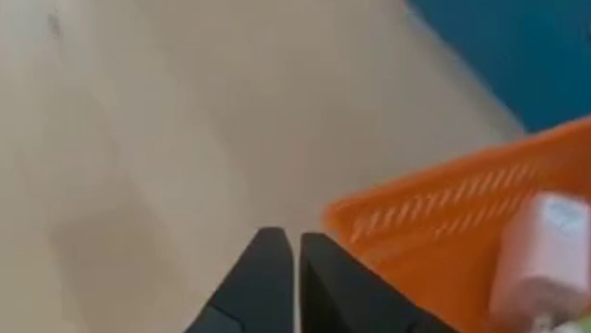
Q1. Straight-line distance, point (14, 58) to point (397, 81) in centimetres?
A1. 21.1

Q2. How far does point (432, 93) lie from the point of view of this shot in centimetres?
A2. 35.7

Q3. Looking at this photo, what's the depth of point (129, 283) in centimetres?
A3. 25.9

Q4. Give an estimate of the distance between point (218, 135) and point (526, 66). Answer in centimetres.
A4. 16.2

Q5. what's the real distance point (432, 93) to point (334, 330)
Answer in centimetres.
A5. 29.2

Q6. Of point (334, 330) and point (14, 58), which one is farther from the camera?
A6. point (14, 58)

